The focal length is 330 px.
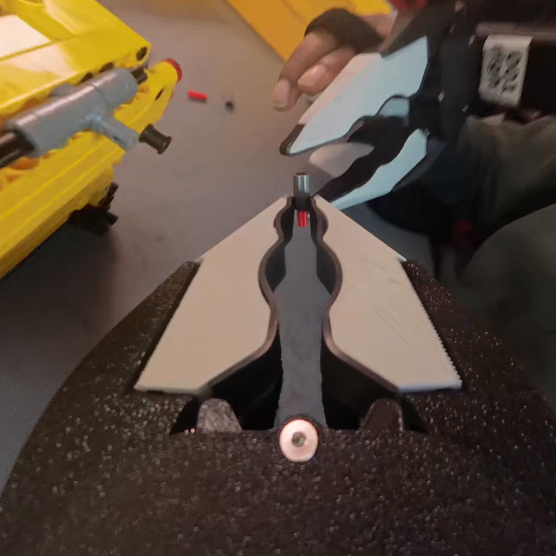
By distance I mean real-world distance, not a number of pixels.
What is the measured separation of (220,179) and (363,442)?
0.205m

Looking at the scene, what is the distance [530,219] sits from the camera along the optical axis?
0.295 metres

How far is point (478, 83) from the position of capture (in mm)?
192

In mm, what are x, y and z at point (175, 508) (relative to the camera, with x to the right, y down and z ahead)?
(-13, 30, 51)

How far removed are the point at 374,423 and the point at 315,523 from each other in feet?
0.061

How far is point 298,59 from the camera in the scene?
6.43 inches

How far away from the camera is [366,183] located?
6.50 inches

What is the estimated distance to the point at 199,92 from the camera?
0.246m

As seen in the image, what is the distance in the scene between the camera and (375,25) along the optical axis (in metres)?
0.160

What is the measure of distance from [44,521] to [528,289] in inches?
12.40

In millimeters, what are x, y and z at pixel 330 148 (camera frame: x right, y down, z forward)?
(36, -88, 203)

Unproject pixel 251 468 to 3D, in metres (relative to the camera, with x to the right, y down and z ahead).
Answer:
(-0.003, 0.027, 0.054)

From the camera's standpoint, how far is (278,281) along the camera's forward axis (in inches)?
4.35

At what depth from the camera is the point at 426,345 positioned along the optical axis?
7.2 cm

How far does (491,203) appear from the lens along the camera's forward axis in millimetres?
373
